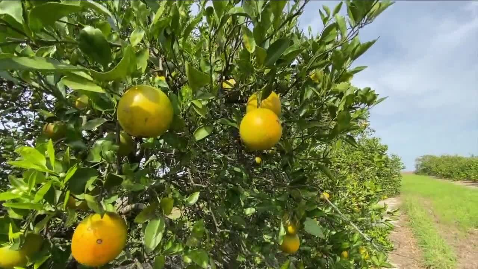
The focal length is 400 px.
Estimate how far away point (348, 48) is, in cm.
66.8
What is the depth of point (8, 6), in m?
0.455
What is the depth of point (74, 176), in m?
0.532
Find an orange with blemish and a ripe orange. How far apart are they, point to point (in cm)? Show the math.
Orange with blemish: pixel (99, 239), depth ≈ 54.9 cm
Ripe orange: pixel (145, 111), depth ≈ 51.4 cm
Gap in the image plane ≈ 18.8 cm
Depth gap = 54.9 − 51.4 = 3.5 cm
Straight-line distance = √(gap in the image plane² + depth gap²) = √(18.8² + 3.5²) = 19.1 cm
